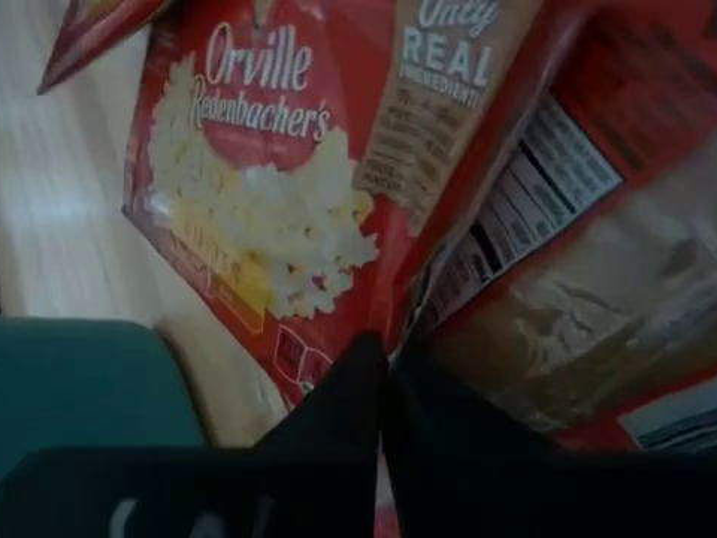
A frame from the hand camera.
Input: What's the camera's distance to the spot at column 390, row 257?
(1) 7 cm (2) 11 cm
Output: (2)
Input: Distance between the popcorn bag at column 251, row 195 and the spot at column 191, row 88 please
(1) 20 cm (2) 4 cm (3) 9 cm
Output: (2)
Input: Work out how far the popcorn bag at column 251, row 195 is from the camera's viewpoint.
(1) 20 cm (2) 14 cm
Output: (2)
